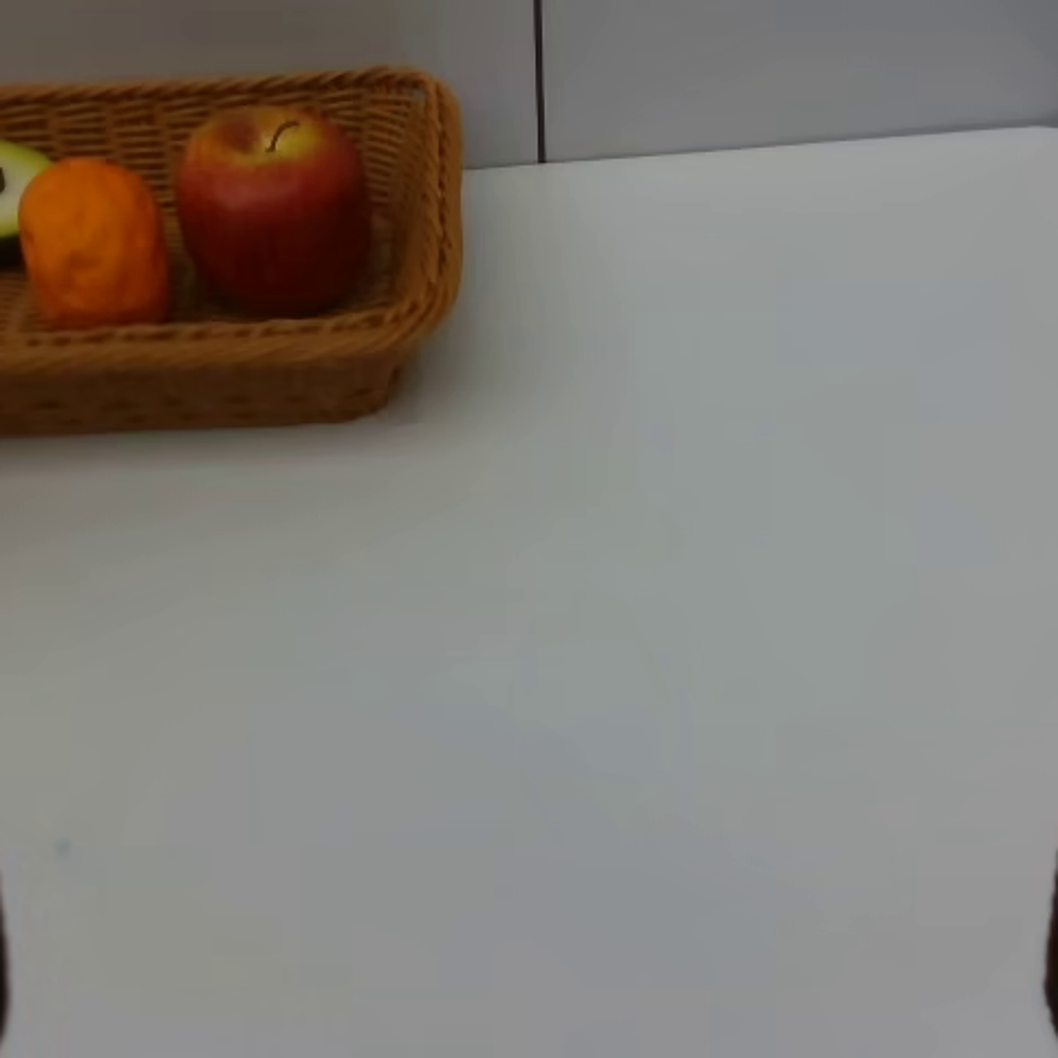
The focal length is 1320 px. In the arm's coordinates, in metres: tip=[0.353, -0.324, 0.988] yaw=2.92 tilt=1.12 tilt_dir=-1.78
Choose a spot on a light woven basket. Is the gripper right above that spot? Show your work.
Light woven basket: at (415, 265)
Where the gripper would land: below the picture
Gap right in the picture ~ -0.040 m
Gap up in the picture ~ 0.386 m
Picture right, in the arm's axes = (cos(yaw), sin(yaw)) = (cos(2.92), sin(2.92)) = (-0.976, 0.220)
Picture up, in the arm's axes = (-sin(yaw), cos(yaw)) = (-0.220, -0.976)
Move = gap right * picture right + gap up * picture up = -0.040 * (-0.976, 0.220) + 0.386 * (-0.220, -0.976) = (-0.046, -0.386) m
Target = tip + move = (0.353, -0.324) + (-0.046, -0.386) = (0.307, -0.710) m
Distance to move = sqrt((-0.046)**2 + (-0.386)**2) = 0.389 m
Lined up (within 0.02 m)? 0.389 >= 0.02, so no
